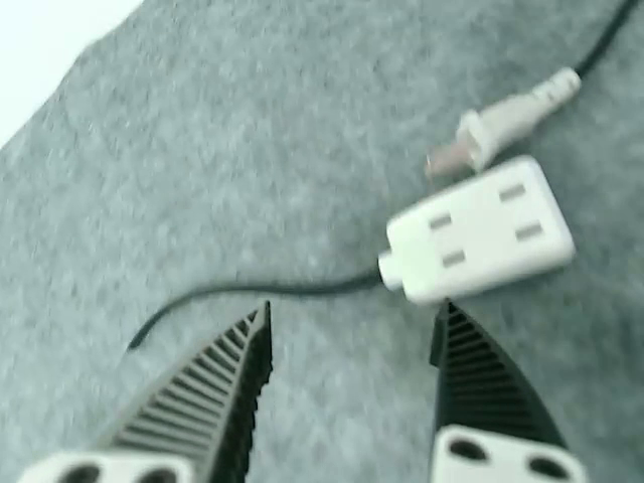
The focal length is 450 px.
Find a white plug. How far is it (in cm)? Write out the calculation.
Position in the image: (493, 230)
Endpoints: (383, 281), (557, 203)
Size in the image = √((557 − 383)² + (281 − 203)²) = 191 px
Real size ≈ 5.7 cm
Distance = focal length × real size ÷ size in the image = 450 × 5.7 ÷ 191 = 13.4 cm
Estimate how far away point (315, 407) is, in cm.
16.8
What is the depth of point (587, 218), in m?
0.14
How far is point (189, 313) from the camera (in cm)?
20.2
